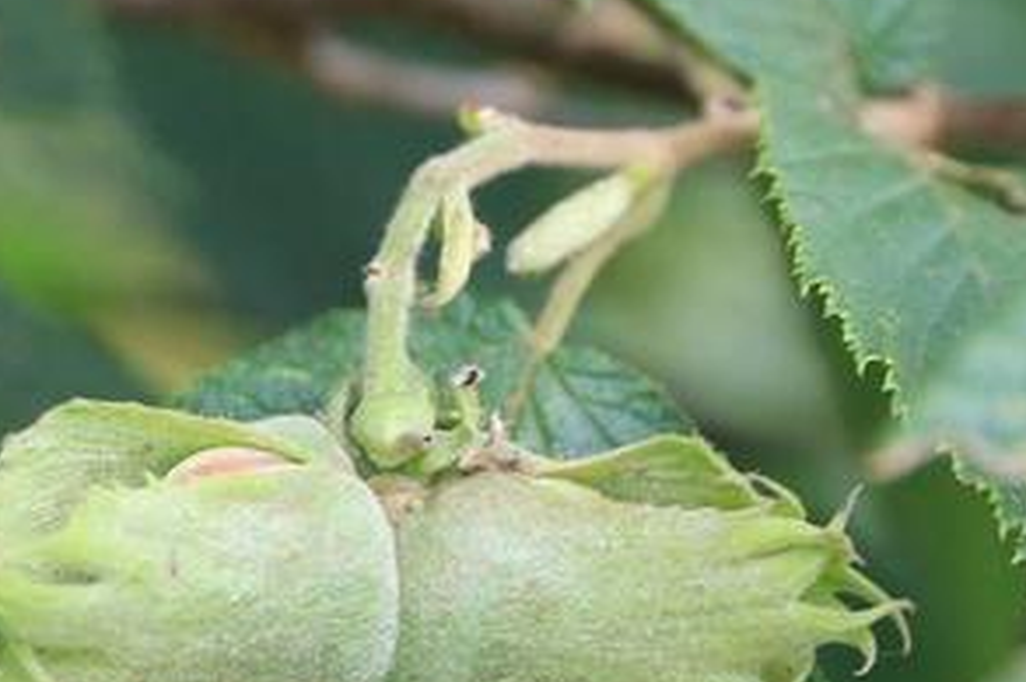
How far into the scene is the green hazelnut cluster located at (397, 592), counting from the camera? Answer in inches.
Estimated at 9.8 inches.
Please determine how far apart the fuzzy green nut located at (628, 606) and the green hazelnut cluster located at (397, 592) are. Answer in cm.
I'd say 1.3 centimeters.
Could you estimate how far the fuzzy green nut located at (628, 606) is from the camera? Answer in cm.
Roughly 25.0 centimeters.
